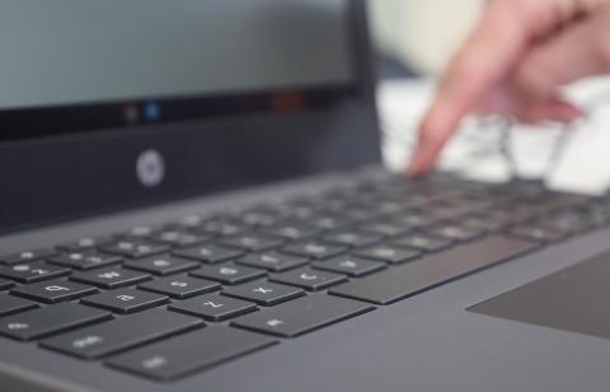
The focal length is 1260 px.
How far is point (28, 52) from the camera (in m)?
0.359
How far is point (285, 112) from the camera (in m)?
0.459
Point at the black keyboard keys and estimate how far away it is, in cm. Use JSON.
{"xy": [189, 353], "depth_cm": 24.7}
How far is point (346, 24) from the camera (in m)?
0.498
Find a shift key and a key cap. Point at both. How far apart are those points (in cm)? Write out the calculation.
Shift key: pixel (121, 334), depth ≈ 25.4 cm
Key cap: pixel (433, 269), depth ≈ 31.8 cm
Difference in the image plane ≈ 7.0 cm
Depth difference = 31.8 - 25.4 = 6.4 cm
Straight-line distance = sqrt(difference in the image plane^2 + depth difference^2) = sqrt(7.0^2 + 6.4^2) = 9.5 cm
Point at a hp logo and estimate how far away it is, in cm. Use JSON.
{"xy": [150, 168], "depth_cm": 39.7}
